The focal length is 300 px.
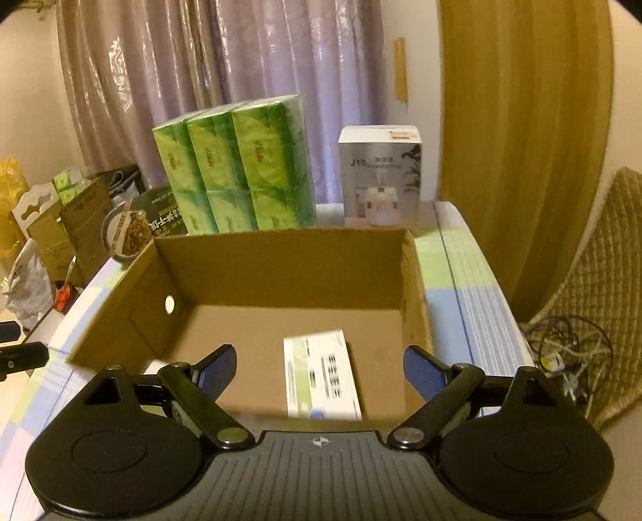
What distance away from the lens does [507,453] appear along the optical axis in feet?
0.146

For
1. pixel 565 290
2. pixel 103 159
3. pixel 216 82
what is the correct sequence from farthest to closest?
pixel 103 159 > pixel 216 82 > pixel 565 290

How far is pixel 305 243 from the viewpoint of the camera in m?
0.341

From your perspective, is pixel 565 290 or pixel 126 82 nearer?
pixel 565 290

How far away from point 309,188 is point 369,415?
356 millimetres

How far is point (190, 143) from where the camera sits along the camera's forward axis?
418 mm

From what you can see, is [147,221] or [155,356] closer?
[155,356]

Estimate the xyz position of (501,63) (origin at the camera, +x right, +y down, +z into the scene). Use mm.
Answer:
(369, -433, 408)

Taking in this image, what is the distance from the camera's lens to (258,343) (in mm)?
377

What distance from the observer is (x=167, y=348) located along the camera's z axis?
0.378 meters

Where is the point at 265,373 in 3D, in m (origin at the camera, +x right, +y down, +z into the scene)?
(-0.065, 0.116, 0.341)

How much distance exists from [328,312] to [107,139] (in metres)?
1.848

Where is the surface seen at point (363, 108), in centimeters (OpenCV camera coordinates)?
(19.9, -77.3, 121.7)

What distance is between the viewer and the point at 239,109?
36.8cm

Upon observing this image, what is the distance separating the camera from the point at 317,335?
13.64 inches

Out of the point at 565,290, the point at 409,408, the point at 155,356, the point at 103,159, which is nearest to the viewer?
the point at 409,408

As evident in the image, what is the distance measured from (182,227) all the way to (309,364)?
0.470 metres

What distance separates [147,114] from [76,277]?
3.087 feet

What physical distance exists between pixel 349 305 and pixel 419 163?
0.251 m

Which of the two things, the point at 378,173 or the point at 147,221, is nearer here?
the point at 378,173

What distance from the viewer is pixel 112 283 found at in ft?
1.694

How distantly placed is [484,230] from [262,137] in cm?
56.9

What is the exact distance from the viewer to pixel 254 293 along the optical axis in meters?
0.405
